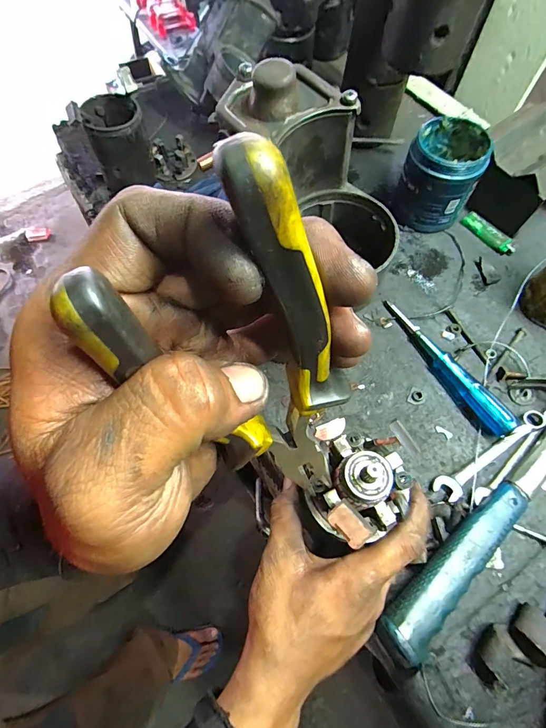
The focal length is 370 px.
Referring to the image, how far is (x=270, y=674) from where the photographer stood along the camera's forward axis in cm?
22.1

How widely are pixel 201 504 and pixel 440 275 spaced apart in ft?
3.221

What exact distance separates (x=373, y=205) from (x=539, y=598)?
0.371m

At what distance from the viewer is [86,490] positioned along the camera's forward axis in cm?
8.7

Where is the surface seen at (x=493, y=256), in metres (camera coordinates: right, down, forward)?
(0.295, -0.144, 0.490)

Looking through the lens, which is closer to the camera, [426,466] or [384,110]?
[426,466]

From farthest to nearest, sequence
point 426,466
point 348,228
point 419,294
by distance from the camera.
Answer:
point 419,294
point 426,466
point 348,228

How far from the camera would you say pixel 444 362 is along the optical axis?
0.409 metres

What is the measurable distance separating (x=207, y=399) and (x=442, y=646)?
363 mm

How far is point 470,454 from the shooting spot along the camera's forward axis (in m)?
0.384

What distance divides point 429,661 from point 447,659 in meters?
0.015

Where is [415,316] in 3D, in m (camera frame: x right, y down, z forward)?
(0.177, -0.059, 0.456)

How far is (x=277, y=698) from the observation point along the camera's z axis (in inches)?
8.56

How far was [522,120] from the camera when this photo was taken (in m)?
0.446

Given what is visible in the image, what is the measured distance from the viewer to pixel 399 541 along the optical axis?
0.238 meters

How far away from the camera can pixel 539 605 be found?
1.071 ft

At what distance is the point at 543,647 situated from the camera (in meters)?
0.295

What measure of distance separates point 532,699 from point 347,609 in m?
0.214

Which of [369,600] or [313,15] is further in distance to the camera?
[313,15]

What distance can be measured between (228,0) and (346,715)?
150.1 centimetres

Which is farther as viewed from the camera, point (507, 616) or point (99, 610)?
point (99, 610)

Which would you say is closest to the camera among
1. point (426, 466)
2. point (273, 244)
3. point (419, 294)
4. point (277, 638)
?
point (273, 244)

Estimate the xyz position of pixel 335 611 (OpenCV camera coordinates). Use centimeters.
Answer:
(3.9, 15.5, 22.9)
